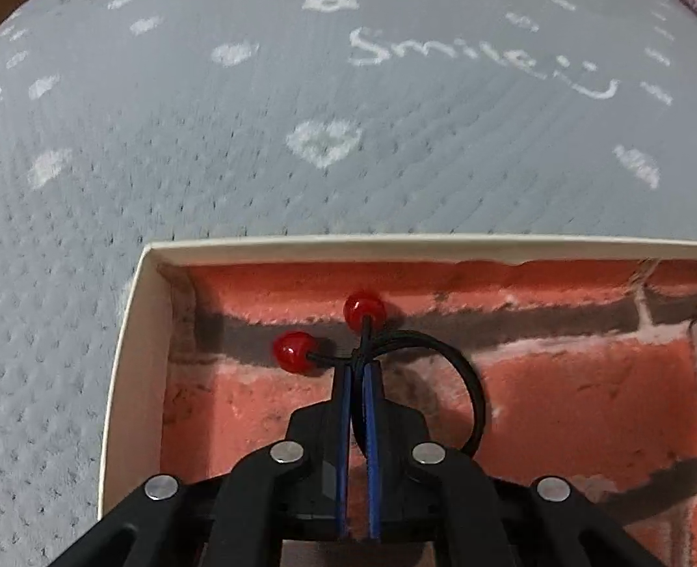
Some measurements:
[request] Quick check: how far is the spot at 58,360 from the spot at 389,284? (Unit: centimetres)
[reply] Around 14.7 cm
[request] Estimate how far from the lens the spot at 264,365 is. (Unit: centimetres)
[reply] Around 14.1 cm
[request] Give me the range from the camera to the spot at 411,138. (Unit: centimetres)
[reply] Around 20.6 cm
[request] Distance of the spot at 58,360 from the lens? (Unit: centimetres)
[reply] Around 14.1 cm
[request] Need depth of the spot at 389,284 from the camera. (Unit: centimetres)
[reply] Around 14.6 cm
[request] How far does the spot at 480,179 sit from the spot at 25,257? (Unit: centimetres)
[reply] Around 24.8 cm
